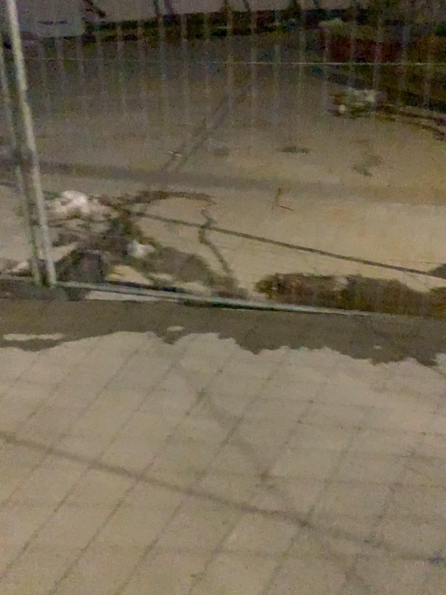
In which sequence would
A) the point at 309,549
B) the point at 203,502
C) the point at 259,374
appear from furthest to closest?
the point at 259,374 > the point at 203,502 > the point at 309,549

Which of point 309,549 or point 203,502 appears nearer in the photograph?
point 309,549

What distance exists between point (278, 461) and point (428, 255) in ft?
8.41

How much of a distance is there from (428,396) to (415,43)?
4.74ft

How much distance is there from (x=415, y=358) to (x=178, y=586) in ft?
4.92

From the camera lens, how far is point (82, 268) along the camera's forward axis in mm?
4094

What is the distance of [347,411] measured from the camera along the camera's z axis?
2.48 m

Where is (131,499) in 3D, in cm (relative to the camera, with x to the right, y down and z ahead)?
(-29, 64, 211)

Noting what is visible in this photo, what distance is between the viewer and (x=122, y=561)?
186cm

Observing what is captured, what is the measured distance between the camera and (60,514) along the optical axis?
2.07 m

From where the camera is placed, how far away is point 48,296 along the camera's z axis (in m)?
3.77

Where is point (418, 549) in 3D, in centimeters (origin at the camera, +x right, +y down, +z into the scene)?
(55, 71, 183)

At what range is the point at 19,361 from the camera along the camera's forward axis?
10.0 feet

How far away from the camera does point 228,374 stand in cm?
279

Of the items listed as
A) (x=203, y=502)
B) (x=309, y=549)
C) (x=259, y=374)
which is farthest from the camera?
(x=259, y=374)

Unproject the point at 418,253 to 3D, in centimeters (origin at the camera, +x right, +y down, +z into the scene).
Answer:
(131, -30, 440)

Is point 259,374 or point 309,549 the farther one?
point 259,374

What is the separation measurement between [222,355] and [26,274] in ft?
5.63

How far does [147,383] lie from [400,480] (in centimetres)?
113

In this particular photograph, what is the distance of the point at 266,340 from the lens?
3.06 meters

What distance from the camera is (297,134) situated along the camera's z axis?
3.11 m

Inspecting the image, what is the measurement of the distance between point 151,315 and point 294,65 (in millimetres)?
1393
